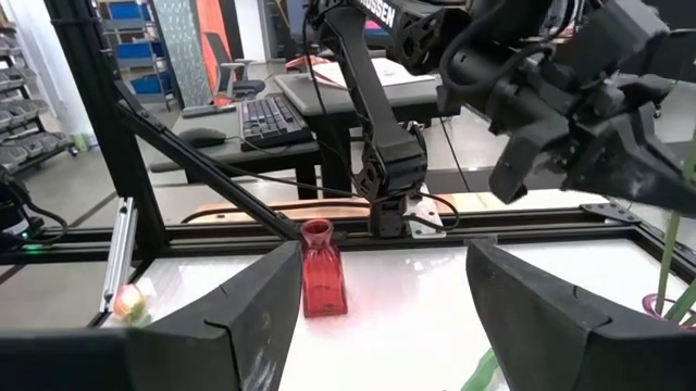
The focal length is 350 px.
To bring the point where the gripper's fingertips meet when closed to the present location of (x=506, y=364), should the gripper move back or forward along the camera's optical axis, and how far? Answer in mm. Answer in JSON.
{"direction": "back", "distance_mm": 25}

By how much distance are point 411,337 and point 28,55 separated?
4.341 metres

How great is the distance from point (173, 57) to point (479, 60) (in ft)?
12.031

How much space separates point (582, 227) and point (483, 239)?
0.153 meters

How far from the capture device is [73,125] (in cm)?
342.6

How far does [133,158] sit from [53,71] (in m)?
3.871

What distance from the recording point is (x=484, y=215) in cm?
56.6

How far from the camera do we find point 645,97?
0.835 feet

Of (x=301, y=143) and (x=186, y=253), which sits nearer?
(x=186, y=253)

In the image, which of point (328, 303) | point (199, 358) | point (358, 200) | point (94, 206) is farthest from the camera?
point (94, 206)

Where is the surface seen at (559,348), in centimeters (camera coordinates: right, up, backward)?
(3.9, -2.8, -6.5)

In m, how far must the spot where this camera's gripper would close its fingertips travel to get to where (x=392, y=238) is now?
0.427

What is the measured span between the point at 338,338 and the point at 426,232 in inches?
8.48

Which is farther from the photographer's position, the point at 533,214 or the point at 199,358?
the point at 533,214

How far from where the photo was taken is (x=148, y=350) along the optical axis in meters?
0.039

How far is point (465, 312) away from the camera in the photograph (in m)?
0.411

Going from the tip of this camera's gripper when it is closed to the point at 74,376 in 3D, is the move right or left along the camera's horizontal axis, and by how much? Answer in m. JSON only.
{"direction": "left", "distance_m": 0.039}

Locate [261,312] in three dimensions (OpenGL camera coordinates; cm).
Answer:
(-1.8, -2.3, -7.0)

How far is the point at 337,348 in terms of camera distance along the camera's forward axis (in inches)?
14.80

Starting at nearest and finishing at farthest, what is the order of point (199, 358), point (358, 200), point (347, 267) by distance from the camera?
point (199, 358) < point (347, 267) < point (358, 200)

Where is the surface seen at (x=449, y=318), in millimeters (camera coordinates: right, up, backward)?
(112, -140, -404)

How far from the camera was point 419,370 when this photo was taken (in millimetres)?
348

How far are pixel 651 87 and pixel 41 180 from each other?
4.043m

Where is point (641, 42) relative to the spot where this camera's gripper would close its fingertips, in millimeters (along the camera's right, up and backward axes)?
(164, 112, -101)

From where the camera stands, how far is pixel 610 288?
17.25 inches

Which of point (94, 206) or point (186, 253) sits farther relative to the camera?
point (94, 206)

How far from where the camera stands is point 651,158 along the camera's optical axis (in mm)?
233
